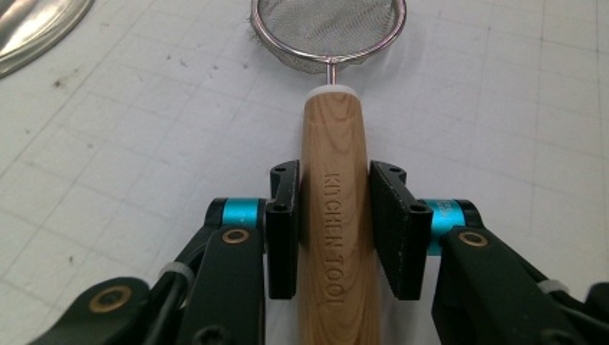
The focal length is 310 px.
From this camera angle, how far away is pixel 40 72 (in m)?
0.15

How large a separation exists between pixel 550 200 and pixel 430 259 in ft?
0.19

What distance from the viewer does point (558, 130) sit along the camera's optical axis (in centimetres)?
12.7

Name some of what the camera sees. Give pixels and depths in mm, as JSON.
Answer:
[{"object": "mat", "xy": [504, 108], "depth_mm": 133}, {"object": "strainer", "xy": [328, 29], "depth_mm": 150}]

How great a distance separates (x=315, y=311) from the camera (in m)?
0.08

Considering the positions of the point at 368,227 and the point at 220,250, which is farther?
the point at 368,227

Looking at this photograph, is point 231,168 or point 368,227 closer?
point 368,227

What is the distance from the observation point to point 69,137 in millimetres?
134

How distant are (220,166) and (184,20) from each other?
0.09 metres

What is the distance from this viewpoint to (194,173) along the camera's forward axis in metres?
0.12

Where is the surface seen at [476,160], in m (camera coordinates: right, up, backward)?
(0.068, 0.005, -0.123)

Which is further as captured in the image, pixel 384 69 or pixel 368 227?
pixel 384 69

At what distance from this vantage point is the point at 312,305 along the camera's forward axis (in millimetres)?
79

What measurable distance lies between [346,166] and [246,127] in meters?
0.06

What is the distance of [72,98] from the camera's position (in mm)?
144

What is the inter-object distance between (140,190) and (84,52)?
0.09 metres

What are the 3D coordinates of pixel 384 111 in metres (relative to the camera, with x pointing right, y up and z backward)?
(0.034, 0.026, -0.134)

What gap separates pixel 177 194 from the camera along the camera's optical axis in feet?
0.40
